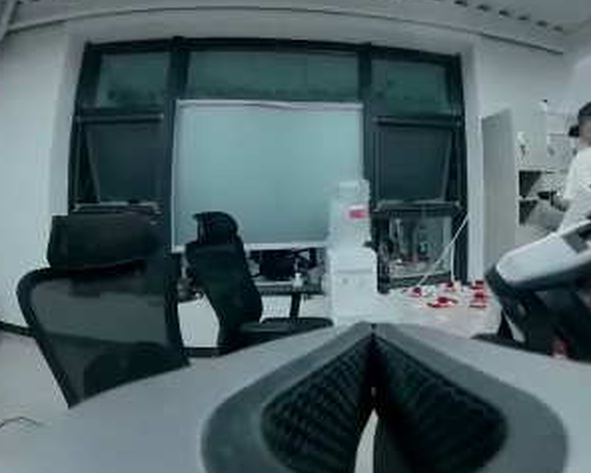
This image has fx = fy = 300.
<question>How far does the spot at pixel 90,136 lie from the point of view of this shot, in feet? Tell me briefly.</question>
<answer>The depth is 8.4 ft.</answer>
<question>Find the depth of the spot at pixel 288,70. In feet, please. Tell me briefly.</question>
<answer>Somewhere near 8.1 ft.</answer>
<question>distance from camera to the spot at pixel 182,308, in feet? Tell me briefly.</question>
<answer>Around 8.3 ft.</answer>
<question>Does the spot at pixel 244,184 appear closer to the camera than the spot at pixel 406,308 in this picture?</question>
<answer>nope</answer>
